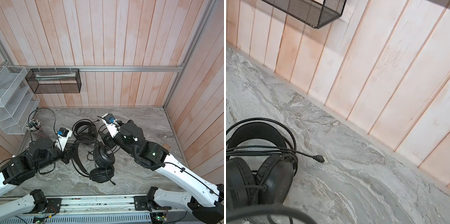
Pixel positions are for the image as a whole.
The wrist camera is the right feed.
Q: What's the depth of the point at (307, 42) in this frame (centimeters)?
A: It's roughly 70.4 cm from the lens.
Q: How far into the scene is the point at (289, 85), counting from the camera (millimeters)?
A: About 780 mm.
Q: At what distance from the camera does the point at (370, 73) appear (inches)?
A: About 26.4 in from the camera.
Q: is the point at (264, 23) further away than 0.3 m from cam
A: yes
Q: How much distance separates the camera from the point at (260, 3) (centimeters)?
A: About 71.0 cm from the camera.
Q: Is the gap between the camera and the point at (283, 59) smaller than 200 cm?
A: yes
